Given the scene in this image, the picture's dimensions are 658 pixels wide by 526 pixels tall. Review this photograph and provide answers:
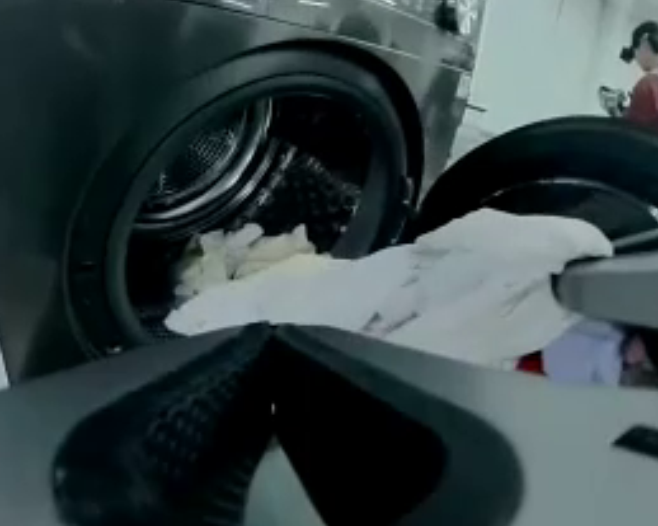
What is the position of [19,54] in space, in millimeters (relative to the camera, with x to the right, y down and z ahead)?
(-198, -120, 170)

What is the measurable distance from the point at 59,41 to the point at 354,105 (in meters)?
0.30

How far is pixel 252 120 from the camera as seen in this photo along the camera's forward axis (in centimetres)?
82.5

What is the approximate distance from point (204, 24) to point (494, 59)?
2603 millimetres

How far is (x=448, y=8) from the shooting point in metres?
0.39

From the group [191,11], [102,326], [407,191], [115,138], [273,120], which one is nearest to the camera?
[191,11]

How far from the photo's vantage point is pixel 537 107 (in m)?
3.18

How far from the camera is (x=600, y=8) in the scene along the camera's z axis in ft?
11.66

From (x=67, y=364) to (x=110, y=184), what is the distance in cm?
20.3

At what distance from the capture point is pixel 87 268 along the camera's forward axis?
12.03 inches

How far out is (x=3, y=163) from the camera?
20.6cm

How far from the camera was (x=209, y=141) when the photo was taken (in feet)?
2.65

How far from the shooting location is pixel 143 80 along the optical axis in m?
0.23

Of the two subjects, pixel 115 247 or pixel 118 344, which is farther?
pixel 118 344

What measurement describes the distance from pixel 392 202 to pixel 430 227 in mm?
64

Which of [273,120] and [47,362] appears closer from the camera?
[47,362]

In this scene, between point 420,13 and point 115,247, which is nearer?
point 115,247

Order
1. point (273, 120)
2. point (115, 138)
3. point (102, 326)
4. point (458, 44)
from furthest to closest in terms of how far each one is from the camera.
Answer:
point (273, 120) > point (458, 44) > point (102, 326) > point (115, 138)

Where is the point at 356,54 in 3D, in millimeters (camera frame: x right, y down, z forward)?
(33, -202, 342)

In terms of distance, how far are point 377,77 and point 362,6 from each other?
0.09 meters

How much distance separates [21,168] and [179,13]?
0.16 m

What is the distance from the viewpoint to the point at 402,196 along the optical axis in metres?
0.55

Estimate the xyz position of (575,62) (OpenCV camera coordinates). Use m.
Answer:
(2.761, -1.930, 3.482)
